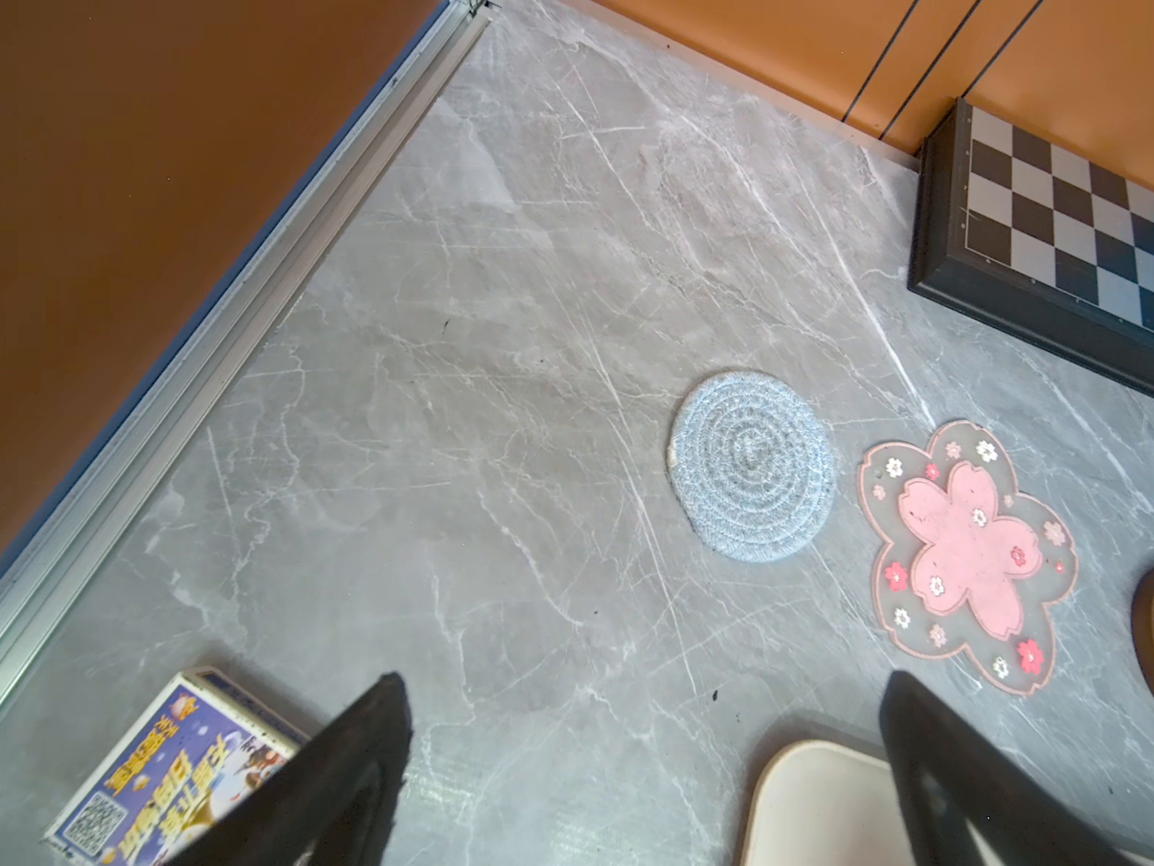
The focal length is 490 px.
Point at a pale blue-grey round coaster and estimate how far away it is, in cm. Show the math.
Location: (751, 464)
Endpoints: (704, 378), (798, 551)
Size in the image = √((798 - 704)² + (551 - 378)²) = 197 px
Physical size ≈ 11.0 cm
Distance from the camera = focal length × physical size / size in the image = 490 × 11.0 / 197 = 27.4 cm
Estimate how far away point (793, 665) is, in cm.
26.1
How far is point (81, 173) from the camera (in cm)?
22.2
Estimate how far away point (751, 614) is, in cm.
26.5
